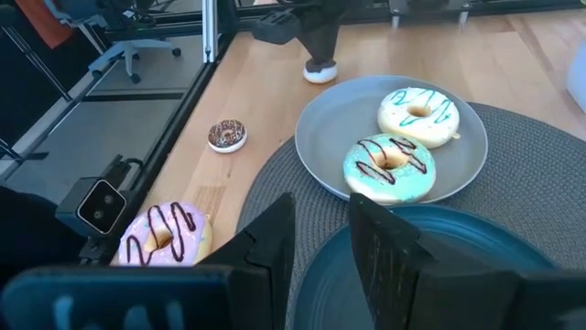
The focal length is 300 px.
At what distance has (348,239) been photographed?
25.0 centimetres

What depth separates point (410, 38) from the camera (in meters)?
0.487

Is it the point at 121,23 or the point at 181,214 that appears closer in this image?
the point at 181,214

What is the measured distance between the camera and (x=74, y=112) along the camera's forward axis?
85.81 inches

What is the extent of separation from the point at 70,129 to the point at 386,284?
2530 mm

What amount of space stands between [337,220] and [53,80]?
8.807 ft

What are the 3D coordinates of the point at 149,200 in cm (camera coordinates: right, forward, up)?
(-16.2, 33.6, -3.9)

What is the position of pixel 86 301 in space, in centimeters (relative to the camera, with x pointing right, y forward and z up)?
(-2.4, 3.5, -1.6)

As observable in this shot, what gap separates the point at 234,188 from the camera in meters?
0.329

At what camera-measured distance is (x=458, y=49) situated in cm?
44.7

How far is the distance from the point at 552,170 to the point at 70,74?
292.1 centimetres

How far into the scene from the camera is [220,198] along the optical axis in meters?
0.323

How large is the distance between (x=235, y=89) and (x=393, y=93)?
23.8 centimetres

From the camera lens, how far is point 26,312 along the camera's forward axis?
35mm

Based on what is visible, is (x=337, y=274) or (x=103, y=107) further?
(x=103, y=107)

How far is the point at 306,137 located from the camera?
0.343 meters

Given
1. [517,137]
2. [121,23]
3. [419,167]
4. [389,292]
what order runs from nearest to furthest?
[389,292]
[419,167]
[517,137]
[121,23]

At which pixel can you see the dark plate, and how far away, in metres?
[476, 237], 0.238 metres
